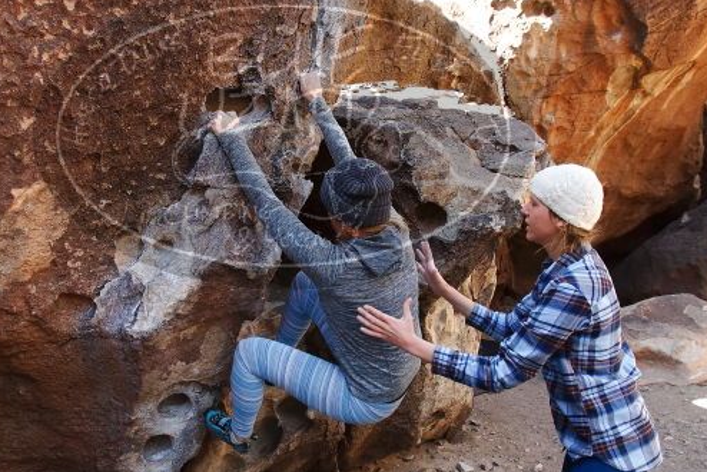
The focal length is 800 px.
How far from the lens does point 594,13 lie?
5.42 meters

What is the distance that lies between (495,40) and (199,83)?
3468mm

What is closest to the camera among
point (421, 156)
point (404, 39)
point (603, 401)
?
point (603, 401)

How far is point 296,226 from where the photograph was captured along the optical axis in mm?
2247

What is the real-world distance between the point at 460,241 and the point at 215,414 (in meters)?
1.12

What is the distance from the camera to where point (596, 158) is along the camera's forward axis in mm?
6231

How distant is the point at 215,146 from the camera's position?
8.16ft

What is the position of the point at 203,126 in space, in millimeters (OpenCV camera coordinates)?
(-470, -342, 2516)

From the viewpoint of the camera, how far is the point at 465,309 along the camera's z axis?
8.27 ft

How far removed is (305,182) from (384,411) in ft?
2.81

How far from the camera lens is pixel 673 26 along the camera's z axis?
5.39 m

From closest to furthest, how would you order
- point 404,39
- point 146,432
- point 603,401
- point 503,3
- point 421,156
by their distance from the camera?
point 603,401, point 146,432, point 421,156, point 404,39, point 503,3

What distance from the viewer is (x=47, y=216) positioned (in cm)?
232

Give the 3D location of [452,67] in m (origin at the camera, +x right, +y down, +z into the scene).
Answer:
(0.61, -1.03, 5.12)

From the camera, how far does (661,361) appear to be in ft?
16.5

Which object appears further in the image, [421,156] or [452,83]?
[452,83]

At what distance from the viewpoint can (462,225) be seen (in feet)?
10.1

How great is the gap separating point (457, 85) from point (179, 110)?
119 inches

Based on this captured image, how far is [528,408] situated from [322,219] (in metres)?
1.98

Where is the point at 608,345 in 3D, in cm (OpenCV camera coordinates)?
(64, 28, 206)

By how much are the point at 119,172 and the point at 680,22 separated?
420cm

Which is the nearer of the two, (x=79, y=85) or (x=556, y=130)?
(x=79, y=85)
